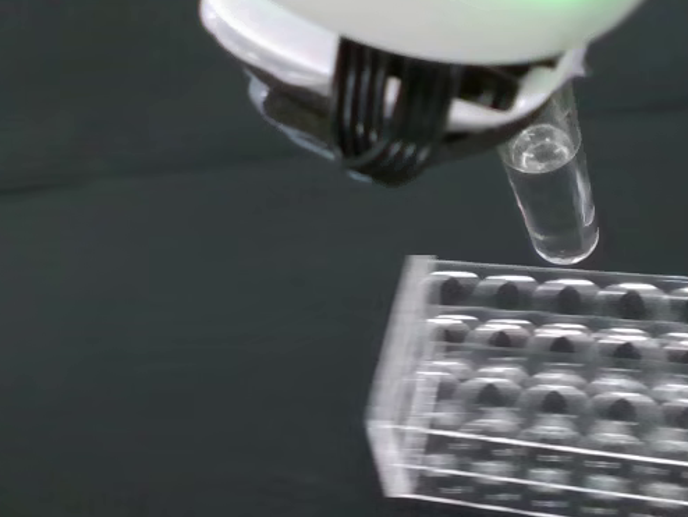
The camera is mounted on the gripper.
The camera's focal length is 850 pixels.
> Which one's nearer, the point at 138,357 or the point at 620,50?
point at 138,357
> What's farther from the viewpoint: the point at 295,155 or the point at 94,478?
point at 295,155
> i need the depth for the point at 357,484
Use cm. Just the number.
38.1
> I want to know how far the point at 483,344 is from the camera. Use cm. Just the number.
40.9
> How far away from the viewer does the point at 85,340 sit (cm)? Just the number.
45.7
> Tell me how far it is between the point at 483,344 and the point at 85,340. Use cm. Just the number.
21.2
